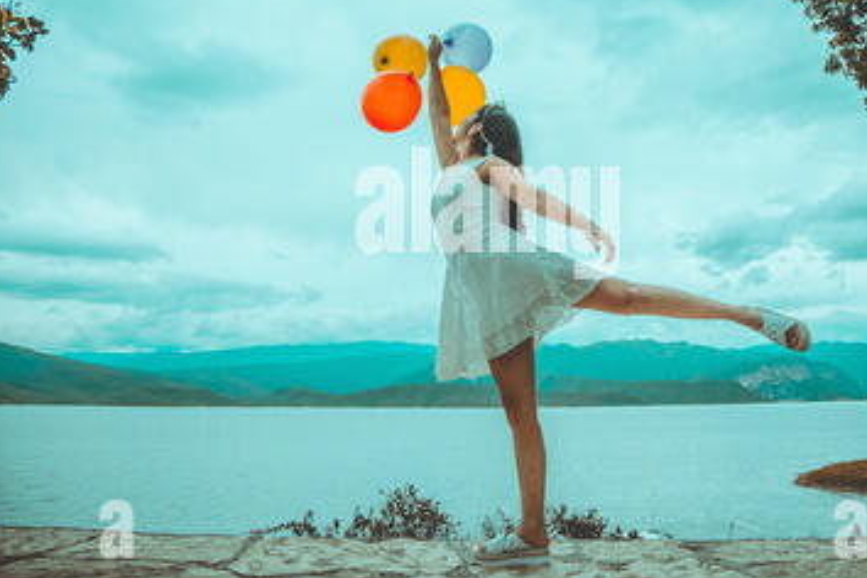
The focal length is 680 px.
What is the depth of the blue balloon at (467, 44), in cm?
397.3
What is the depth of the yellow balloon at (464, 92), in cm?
390.4
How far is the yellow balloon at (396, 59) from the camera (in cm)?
386.1
